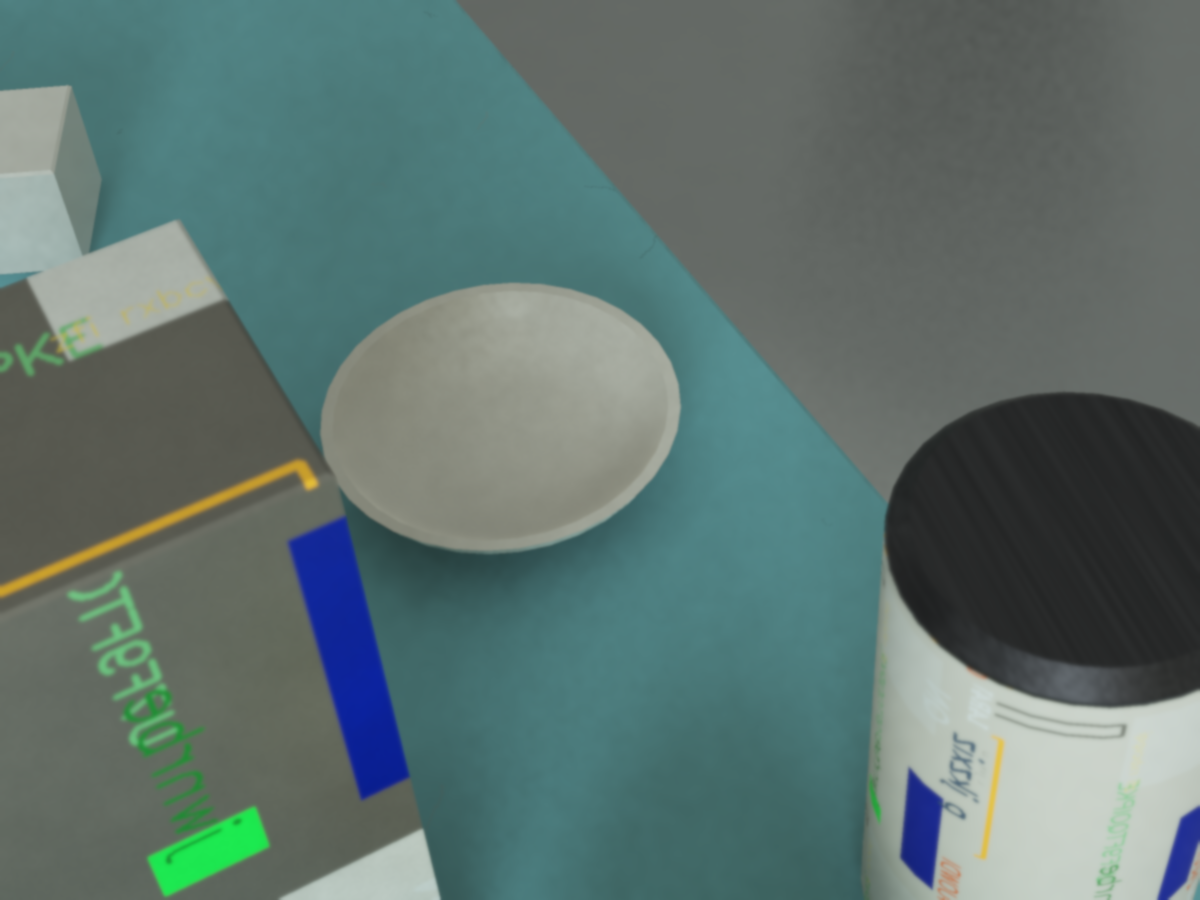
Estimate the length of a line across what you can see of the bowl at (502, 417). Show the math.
Actual size: about 8.8 cm
Edges: (321, 433), (679, 403)
Apparent size = sqrt((679 - 321)^2 + (433 - 403)^2) = 359 px
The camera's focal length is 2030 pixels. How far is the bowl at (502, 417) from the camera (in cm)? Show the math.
Distance from the camera = focal length * actual size / apparent size = 2030 * 8.8 / 359 = 49.8 cm
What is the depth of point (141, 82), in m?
0.624
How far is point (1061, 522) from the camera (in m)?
0.334
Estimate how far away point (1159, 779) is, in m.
0.334
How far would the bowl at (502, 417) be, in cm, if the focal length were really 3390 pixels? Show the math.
Distance from the camera = focal length * actual size / apparent size = 3390 * 8.8 / 359 = 83.1 cm
